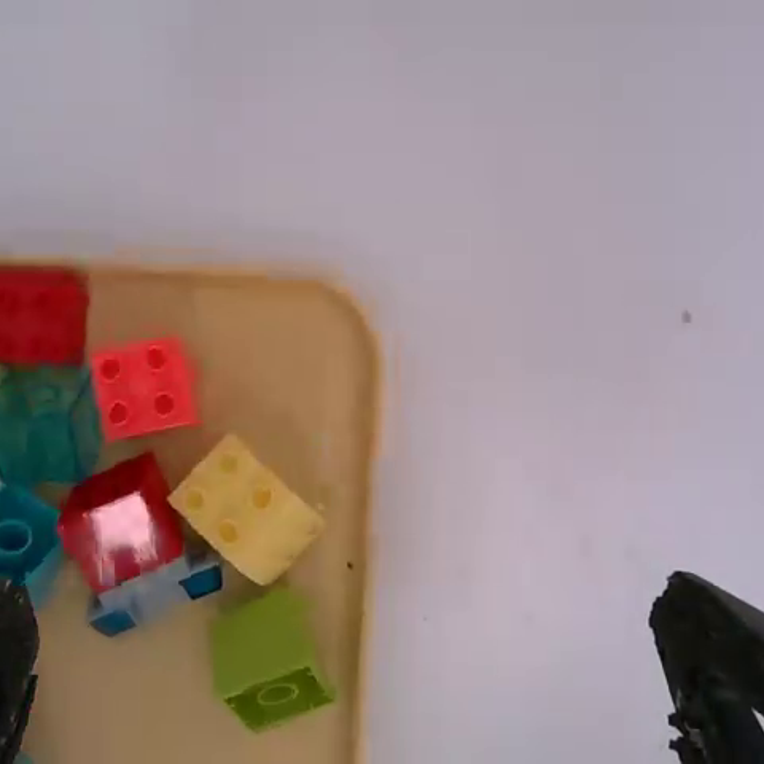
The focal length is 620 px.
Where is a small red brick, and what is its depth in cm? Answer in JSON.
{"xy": [144, 389], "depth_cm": 22.0}
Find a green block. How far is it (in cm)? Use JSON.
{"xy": [268, 656], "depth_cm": 20.3}
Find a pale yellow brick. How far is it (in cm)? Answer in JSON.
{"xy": [247, 508], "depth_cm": 21.5}
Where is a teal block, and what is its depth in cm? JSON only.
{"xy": [8, 537], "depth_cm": 21.3}
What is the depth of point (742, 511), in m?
0.231
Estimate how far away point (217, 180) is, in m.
0.245
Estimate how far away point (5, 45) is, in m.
0.252
